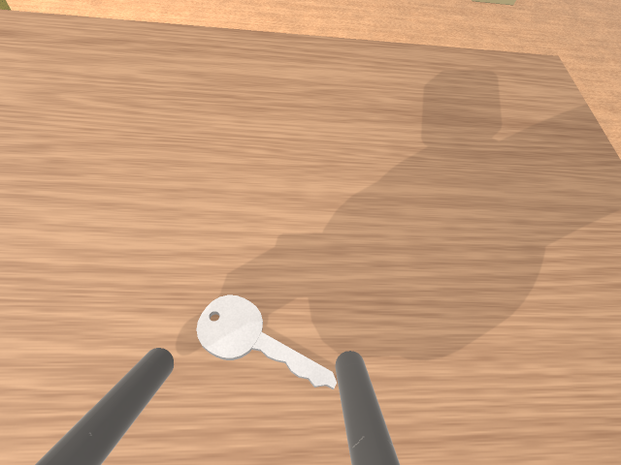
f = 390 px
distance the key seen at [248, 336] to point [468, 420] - 9 centimetres.
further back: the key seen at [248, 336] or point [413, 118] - Point [413, 118].
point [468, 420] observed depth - 14 centimetres.
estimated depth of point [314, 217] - 18 centimetres.
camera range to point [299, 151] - 20 centimetres.
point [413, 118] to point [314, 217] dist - 9 centimetres.
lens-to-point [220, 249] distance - 17 centimetres.
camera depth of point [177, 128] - 20 centimetres.
